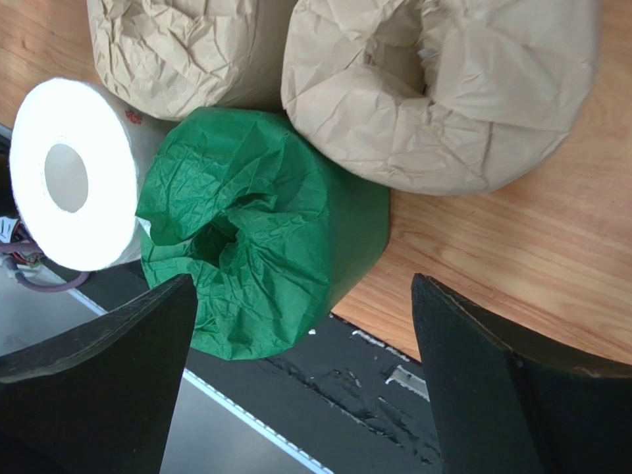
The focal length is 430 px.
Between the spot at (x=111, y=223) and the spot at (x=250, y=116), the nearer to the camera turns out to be the spot at (x=250, y=116).
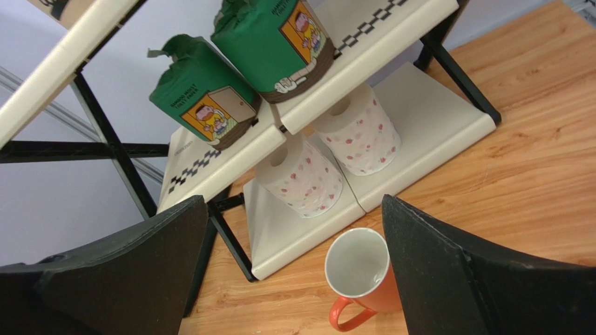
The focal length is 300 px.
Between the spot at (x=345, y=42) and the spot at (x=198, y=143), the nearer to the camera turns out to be the spot at (x=345, y=42).
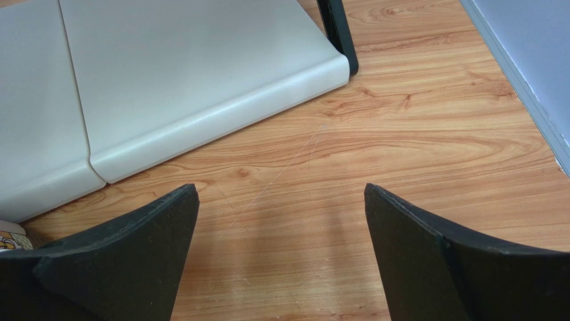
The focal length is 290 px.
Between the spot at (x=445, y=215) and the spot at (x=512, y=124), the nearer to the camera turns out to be the spot at (x=445, y=215).
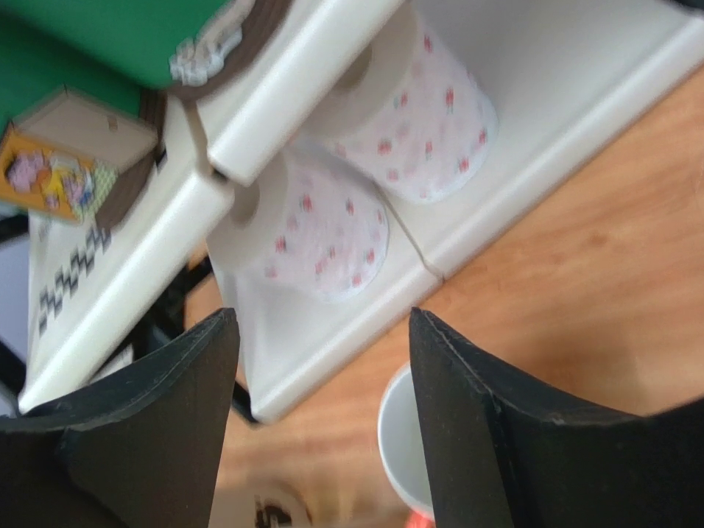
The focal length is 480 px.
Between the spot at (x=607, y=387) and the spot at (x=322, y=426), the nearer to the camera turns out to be the spot at (x=607, y=387).
